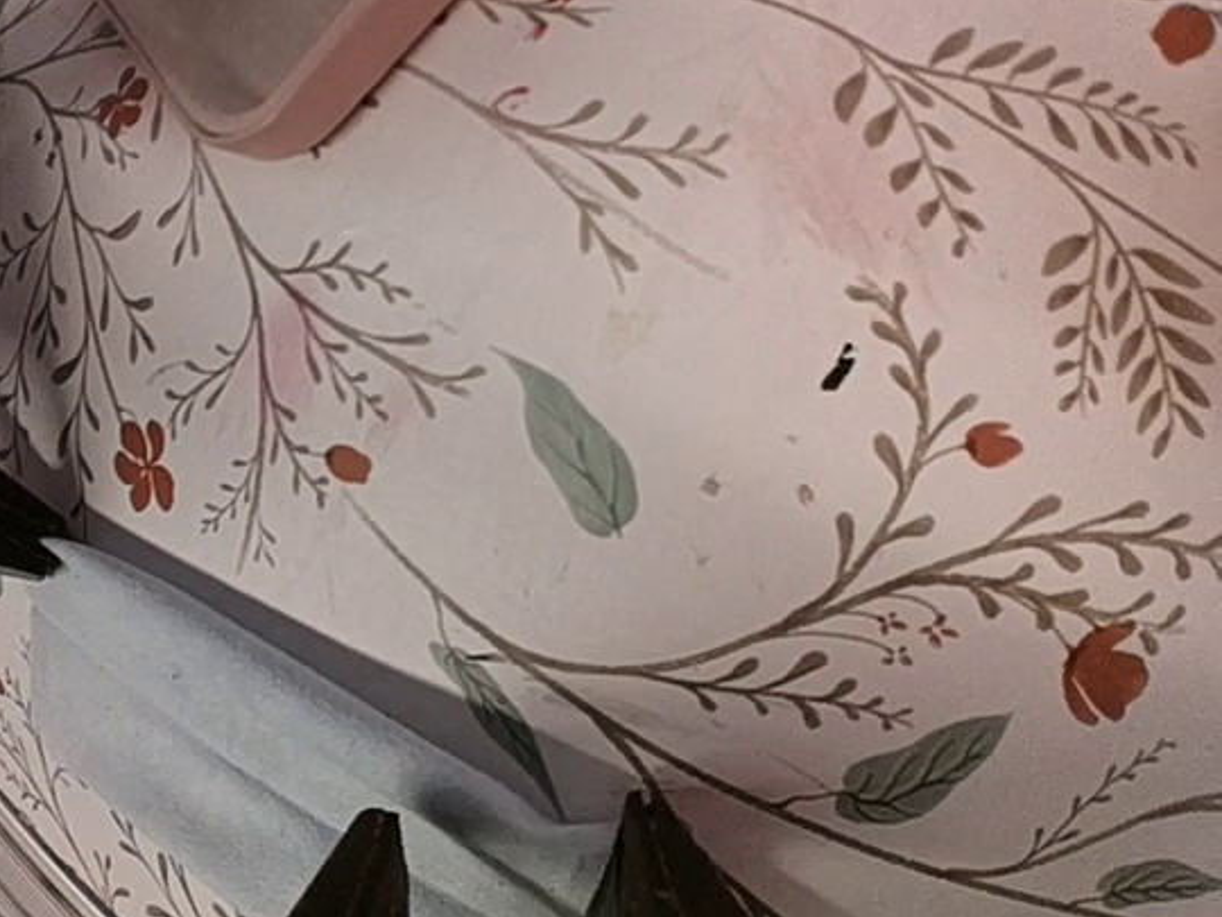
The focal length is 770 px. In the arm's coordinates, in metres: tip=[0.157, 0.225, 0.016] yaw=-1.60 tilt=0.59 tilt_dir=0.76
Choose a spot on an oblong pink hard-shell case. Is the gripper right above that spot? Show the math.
Oblong pink hard-shell case: at (268, 16)
Going straight down, the gripper lands at: (535, 813)
Error right in the picture ≈ -0.044 m
Error up in the picture ≈ 0.124 m
Picture right, in the arm's axes = (cos(yaw), sin(yaw)) = (cos(-1.60), sin(-1.60)) = (-0.029, -1.000)
Picture up, in the arm's axes = (-sin(yaw), cos(yaw)) = (1.000, -0.029)
Move = error right × picture right + error up × picture up = -0.044 × (-0.029, -1.000) + 0.124 × (1.000, -0.029) = (0.125, 0.040) m
Target = tip + move = (0.157, 0.225) + (0.125, 0.040) = (0.282, 0.265) m
Distance to move = √(0.125² + 0.040²) = 0.131 m
Lined up (within 0.02 m)? 0.131 ≥ 0.02, so no
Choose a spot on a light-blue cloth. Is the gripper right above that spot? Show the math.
Light-blue cloth: at (238, 759)
Going straight down, the gripper lands at: (535, 813)
Error right in the picture ≈ -0.057 m
Error up in the picture ≈ -0.004 m
Picture right, in the arm's axes = (cos(yaw), sin(yaw)) = (cos(-1.60), sin(-1.60)) = (-0.029, -1.000)
Picture up, in the arm's axes = (-sin(yaw), cos(yaw)) = (1.000, -0.029)
Move = error right × picture right + error up × picture up = -0.057 × (-0.029, -1.000) + (-0.004) × (1.000, -0.029) = (-0.002, 0.057) m
Target = tip + move = (0.157, 0.225) + (-0.002, 0.057) = (0.155, 0.282) m
Distance to move = √((-0.002)² + 0.057²) = 0.057 m
Lined up (within 0.02 m)? 0.057 ≥ 0.02, so no
